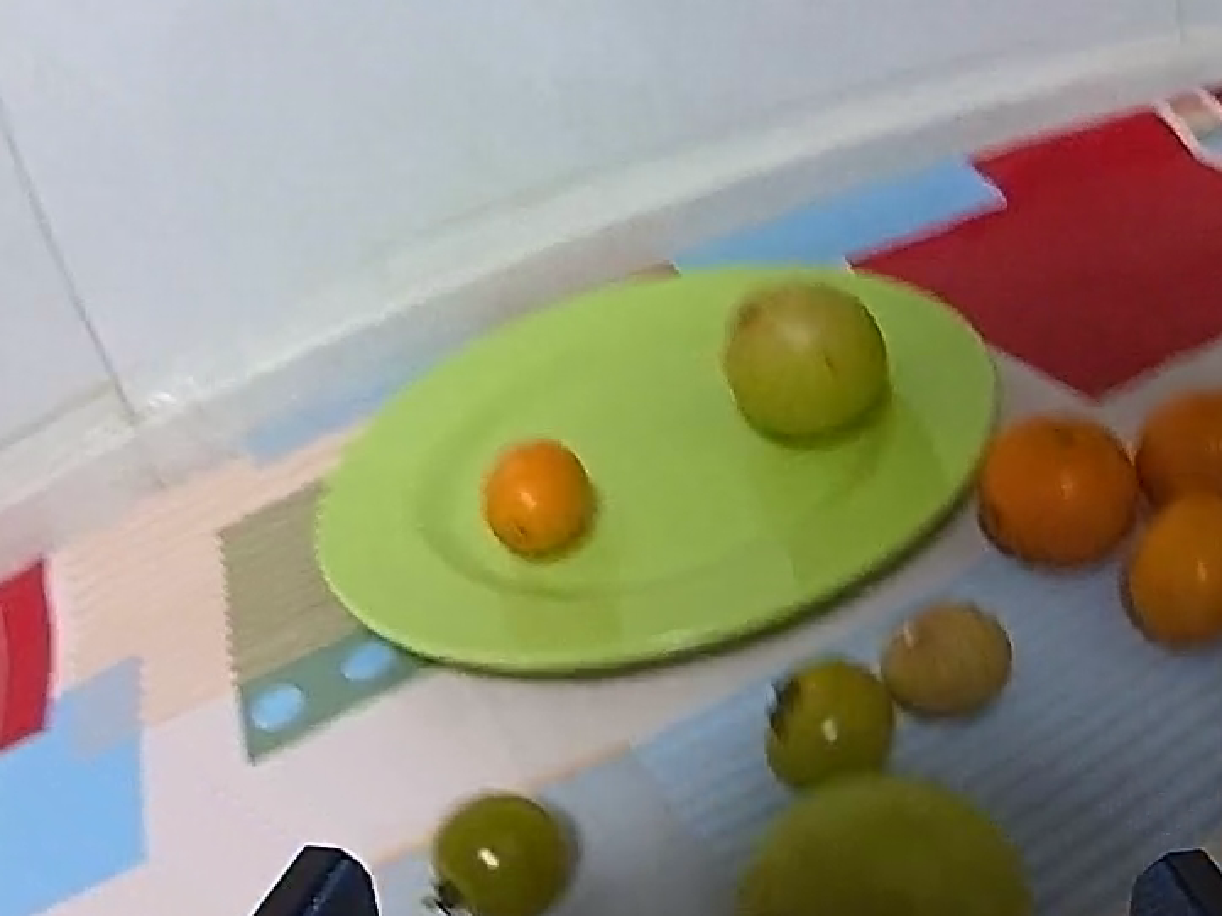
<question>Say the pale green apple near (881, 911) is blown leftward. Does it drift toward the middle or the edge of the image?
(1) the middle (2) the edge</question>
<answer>(1)</answer>
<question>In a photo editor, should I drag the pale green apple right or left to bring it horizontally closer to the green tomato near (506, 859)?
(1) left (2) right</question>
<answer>(1)</answer>
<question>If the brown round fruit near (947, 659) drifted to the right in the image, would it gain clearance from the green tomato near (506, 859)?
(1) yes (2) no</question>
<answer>(1)</answer>
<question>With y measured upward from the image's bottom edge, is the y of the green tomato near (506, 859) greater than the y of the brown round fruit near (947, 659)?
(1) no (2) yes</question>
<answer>(1)</answer>
